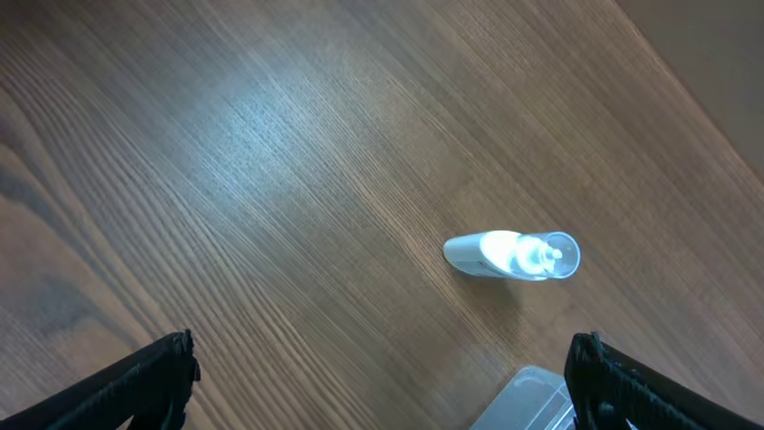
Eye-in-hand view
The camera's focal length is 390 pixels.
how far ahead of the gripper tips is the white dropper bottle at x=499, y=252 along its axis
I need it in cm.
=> 17.1 centimetres.
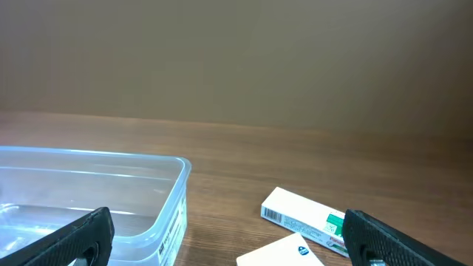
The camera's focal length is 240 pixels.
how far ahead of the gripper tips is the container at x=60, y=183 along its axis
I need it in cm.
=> 19.8 centimetres.
